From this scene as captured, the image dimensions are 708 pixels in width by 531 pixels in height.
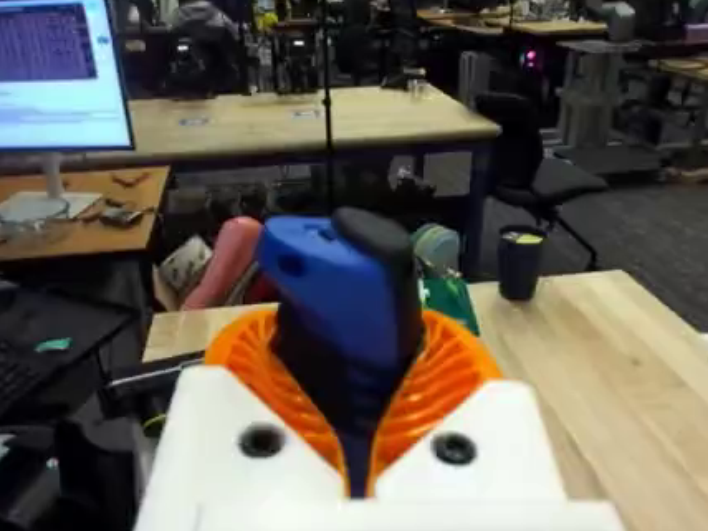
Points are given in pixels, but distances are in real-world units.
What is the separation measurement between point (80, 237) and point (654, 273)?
98.11 inches

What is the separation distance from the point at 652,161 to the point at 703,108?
1.388 feet

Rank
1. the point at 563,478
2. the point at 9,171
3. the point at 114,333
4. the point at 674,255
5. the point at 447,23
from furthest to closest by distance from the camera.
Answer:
1. the point at 447,23
2. the point at 674,255
3. the point at 9,171
4. the point at 114,333
5. the point at 563,478

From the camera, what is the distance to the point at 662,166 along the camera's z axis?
12.945ft

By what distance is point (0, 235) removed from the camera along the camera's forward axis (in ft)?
4.92

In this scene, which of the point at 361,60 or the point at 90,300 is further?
the point at 361,60

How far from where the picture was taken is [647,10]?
3919mm

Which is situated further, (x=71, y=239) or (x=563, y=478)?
(x=71, y=239)

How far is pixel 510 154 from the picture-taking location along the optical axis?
8.543ft

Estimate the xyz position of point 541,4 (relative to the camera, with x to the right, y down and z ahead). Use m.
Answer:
(1.382, -1.930, 4.490)

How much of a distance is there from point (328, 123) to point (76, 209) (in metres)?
0.92

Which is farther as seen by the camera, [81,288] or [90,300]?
[81,288]

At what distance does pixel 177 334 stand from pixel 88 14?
0.93 metres

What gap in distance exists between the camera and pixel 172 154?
216.9 cm

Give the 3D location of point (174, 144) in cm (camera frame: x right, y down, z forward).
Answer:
(-67.5, -45.5, 226.7)

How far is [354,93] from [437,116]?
578 mm

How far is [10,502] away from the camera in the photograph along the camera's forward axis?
35.0cm

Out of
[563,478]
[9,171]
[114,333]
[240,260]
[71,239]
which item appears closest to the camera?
[563,478]

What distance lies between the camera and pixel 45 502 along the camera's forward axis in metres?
0.35

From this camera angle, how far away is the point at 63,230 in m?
1.53

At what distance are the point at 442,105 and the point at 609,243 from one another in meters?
1.22

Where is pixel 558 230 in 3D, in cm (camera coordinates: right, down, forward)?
(110.4, -18.8, 329.4)

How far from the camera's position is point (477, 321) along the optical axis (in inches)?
35.39
